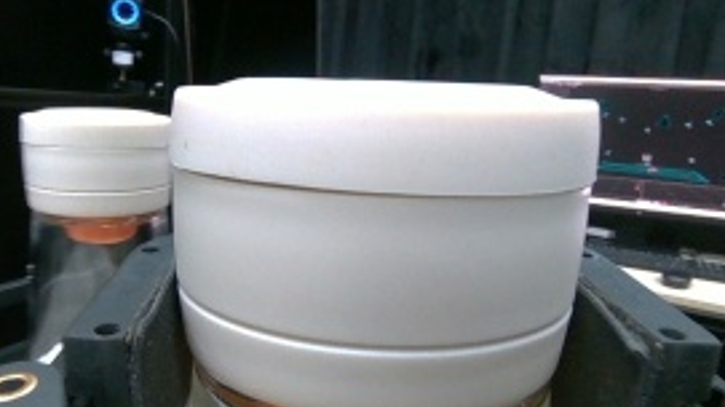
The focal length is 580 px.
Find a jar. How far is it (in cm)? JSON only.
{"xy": [378, 199], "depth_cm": 6.0}
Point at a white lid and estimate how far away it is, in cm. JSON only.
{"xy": [407, 137], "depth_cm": 5.8}
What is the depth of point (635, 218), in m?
1.796
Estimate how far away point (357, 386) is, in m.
0.066
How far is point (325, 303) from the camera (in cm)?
6.4
